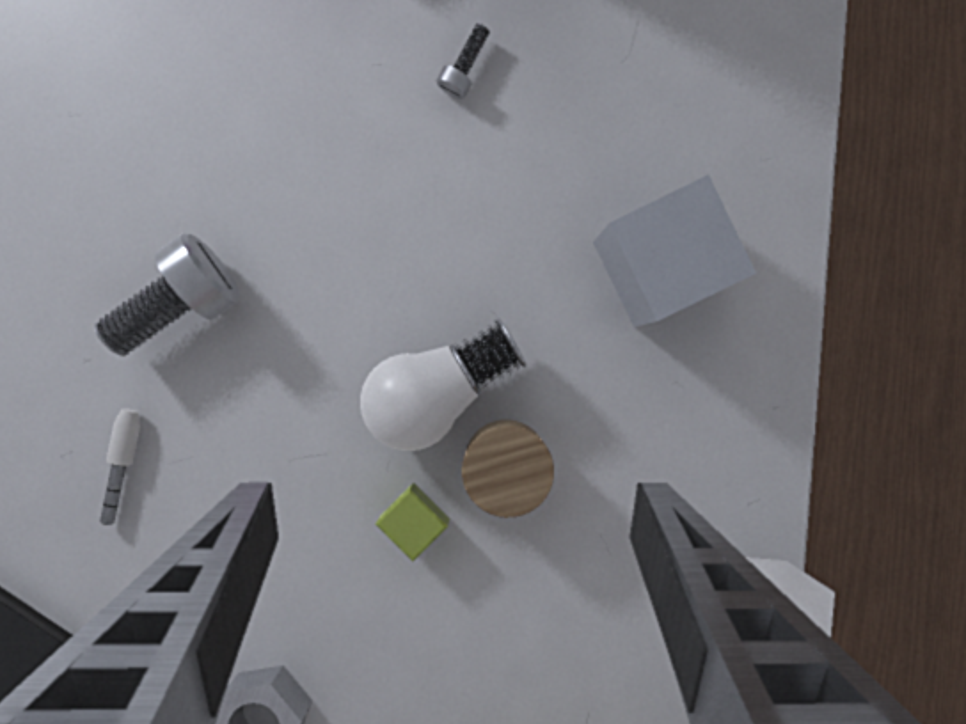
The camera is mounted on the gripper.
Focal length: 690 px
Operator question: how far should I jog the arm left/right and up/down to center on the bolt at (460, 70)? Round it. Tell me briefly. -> Shift it 0 cm to the right and 6 cm up.
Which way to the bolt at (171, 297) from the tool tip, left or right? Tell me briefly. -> Left.
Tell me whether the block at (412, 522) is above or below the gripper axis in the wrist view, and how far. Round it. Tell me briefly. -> About 12 cm down.
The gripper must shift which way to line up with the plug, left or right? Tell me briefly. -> Left, as far as I can tell.
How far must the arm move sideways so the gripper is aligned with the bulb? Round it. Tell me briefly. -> Close to 1 cm to the left.
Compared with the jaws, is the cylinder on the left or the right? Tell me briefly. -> It's right for the cylinder.
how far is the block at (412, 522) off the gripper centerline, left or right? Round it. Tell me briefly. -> 2 cm to the left, more or less.
